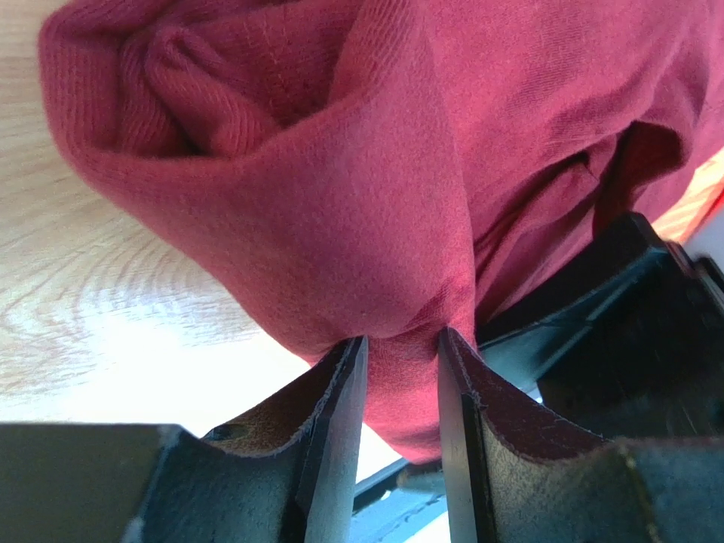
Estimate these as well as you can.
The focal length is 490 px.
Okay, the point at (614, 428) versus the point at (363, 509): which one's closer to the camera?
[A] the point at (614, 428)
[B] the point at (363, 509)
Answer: A
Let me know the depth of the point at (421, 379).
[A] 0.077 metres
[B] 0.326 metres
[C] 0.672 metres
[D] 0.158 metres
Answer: D
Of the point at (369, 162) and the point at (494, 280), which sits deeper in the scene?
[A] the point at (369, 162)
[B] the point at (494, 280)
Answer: B
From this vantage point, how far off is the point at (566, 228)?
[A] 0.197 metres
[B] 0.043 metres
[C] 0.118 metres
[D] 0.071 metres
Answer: A
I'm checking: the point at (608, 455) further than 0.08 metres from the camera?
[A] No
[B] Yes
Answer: A
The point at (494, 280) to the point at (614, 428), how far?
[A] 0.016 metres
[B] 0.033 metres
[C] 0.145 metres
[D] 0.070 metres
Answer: D
